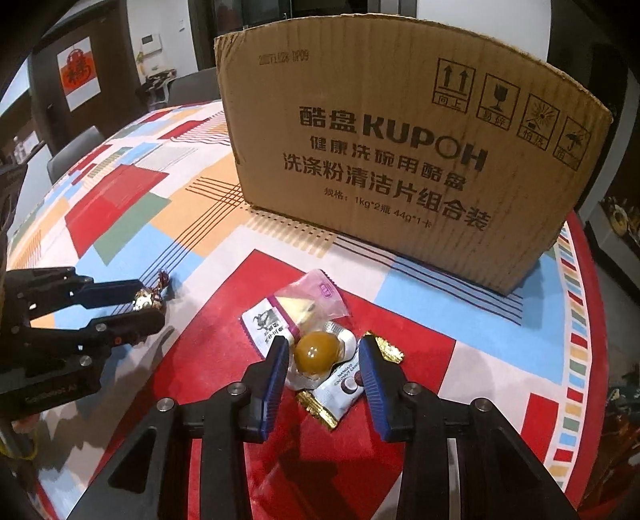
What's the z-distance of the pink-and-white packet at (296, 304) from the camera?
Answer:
143 millimetres.
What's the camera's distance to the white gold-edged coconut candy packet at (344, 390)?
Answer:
116 millimetres.
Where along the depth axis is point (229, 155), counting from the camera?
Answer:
288 millimetres.
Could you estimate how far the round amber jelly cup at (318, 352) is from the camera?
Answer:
123 millimetres.
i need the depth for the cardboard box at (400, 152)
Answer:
113 millimetres.
